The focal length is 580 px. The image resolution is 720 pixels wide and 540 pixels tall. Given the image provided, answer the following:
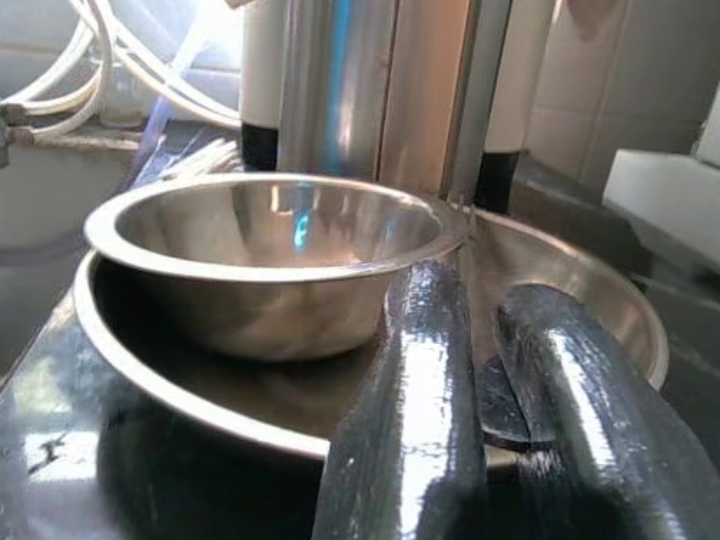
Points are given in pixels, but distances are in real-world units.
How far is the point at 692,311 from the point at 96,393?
0.268m

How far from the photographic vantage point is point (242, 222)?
0.713 ft

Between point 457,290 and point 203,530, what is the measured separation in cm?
8.0

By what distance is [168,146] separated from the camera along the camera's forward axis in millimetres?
415

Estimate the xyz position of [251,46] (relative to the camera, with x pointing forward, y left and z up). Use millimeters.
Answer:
(393, 72, 149)

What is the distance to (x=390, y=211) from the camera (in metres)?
0.231

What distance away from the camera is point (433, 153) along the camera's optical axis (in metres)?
0.301

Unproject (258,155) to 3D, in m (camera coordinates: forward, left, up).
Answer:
(0.391, 0.066, 0.076)

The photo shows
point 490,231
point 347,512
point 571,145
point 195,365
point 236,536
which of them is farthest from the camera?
point 571,145

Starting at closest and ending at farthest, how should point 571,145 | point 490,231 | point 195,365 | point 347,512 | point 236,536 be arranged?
point 347,512 < point 236,536 < point 195,365 < point 490,231 < point 571,145

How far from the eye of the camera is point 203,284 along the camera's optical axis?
0.152 metres

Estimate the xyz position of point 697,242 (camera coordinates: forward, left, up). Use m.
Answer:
(0.426, -0.259, 0.021)

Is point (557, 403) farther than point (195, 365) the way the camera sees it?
No

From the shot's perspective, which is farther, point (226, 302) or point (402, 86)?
point (402, 86)

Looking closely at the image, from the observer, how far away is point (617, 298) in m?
0.189

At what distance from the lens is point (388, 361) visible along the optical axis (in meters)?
0.069

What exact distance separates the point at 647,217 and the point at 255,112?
33.7 centimetres

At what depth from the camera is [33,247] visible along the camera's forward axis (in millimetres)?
476

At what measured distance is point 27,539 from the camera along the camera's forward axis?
11.9 centimetres

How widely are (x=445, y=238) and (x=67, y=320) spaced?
123 millimetres

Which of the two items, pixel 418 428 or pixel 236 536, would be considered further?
pixel 236 536

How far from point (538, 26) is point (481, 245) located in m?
0.191

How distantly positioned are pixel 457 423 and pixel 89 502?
0.104 metres
